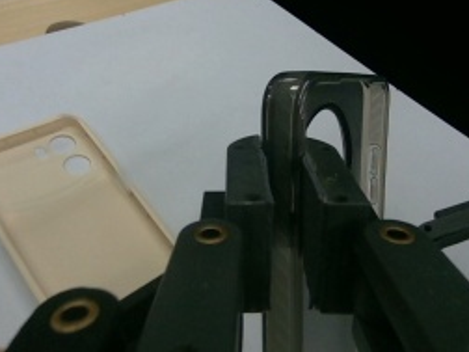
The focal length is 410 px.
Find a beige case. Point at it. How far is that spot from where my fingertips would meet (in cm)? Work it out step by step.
Where the fingertips would meet: at (279, 170), depth ≈ 11.4 cm
Beige case: at (84, 237), depth ≈ 24.9 cm
Ahead = object depth - fingertip depth = 24.9 - 11.4 = 13.5 cm
Right of the fingertips ≈ -10.9 cm
Down from the fingertips ≈ 5.0 cm
Distance = √(ahead² + right² + down²) = √(13.5² + (-10.9)² + 5.0²) = 18.1 cm
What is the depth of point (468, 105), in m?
0.912
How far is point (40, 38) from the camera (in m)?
0.360
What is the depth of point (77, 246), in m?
0.244
